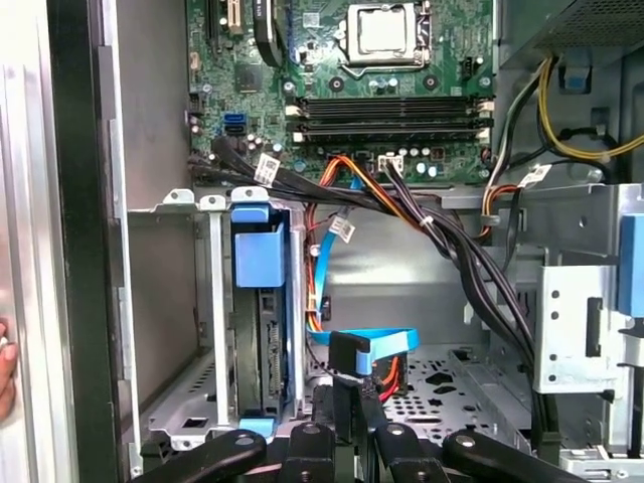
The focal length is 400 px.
Query: How much greater is the camera distance to pixel (211, 106) than to pixel (93, 404)? A rough figure will do. Reply in plain English.
Result: Depth difference is 6 in.
Query: How much greater is the camera distance to pixel (367, 103) than to pixel (258, 335)? A rough figure will do. Reply in plain English.
Result: Depth difference is 4 in.
Query: camera to pixel (329, 308) distance pls
A rough figure will do. Reply in plain English.
Result: Around 12 in.
Query: So how far is pixel (211, 106) from pixel (304, 167)? A rough figure will do. Reply in plain English.
Result: Close to 4 in.
Query: What distance separates pixel (616, 158) from the camera? A rough figure will do. Reply in plain English.
Result: Estimated at 13 in.
Query: Give an estimate of the distance between pixel (367, 103) and pixel (329, 308). A rough figure will do. Reply in plain English.
Result: Looks like 6 in.
Query: Guess how far pixel (304, 167) is from the lens. A rough figure will do. Reply in plain English.
Result: That's 13 in.
